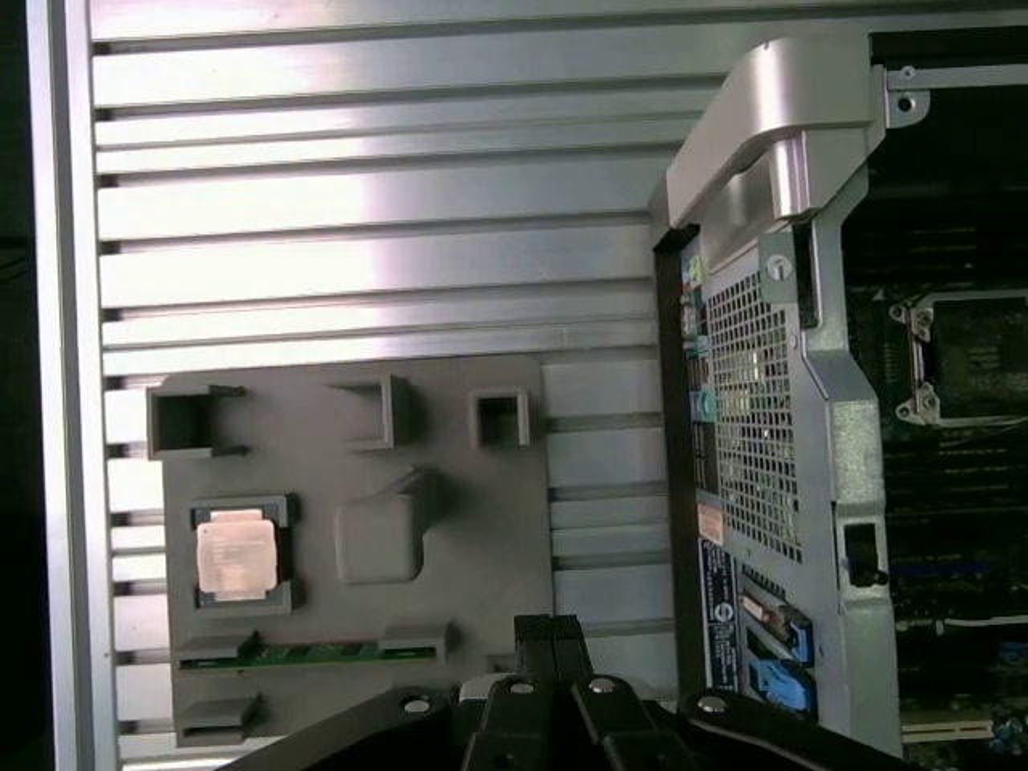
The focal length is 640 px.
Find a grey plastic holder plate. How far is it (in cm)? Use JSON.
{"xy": [484, 577], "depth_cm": 36.1}
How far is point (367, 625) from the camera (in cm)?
35.9
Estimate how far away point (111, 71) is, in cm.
37.5
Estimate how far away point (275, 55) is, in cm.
37.6
